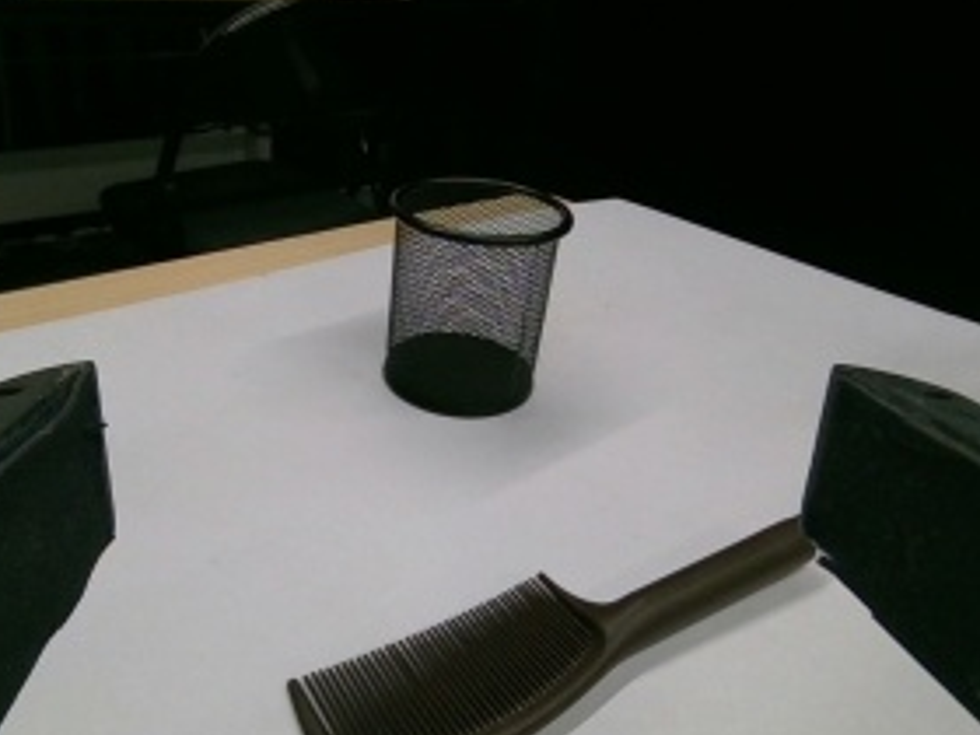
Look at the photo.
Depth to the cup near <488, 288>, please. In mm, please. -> It's 356 millimeters away.
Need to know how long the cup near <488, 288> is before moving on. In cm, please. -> 12.6 centimeters, roughly.
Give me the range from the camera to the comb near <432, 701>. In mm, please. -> 243 millimeters.
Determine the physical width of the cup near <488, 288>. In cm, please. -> About 7.6 centimeters.
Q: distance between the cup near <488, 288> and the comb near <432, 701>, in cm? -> 18.9 centimeters or so.
